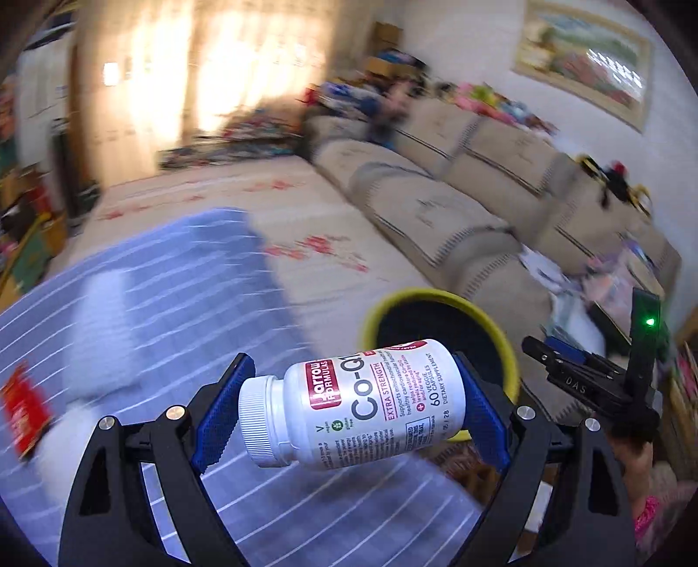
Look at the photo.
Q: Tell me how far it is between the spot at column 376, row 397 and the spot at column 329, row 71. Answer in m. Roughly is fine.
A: Roughly 2.92 metres.
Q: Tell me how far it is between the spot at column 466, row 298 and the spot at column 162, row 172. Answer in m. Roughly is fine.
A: Roughly 2.39 metres.
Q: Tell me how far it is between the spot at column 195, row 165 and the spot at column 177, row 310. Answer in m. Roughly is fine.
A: Roughly 2.21 metres.
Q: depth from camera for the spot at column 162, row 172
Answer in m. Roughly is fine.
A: Approximately 1.73 metres.
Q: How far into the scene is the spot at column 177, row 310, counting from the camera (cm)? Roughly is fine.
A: Depth: 24 centimetres.
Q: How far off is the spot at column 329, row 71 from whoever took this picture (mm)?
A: Somewhere near 2031 millimetres.
